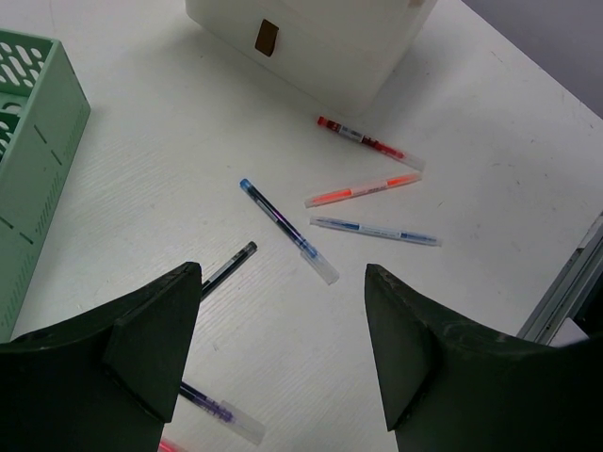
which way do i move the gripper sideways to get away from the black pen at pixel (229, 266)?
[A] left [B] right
[B] right
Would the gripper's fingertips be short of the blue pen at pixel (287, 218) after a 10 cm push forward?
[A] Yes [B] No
[A] Yes
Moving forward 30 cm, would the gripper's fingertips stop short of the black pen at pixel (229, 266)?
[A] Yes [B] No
[B] No
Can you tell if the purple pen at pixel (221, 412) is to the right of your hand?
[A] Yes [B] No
[B] No
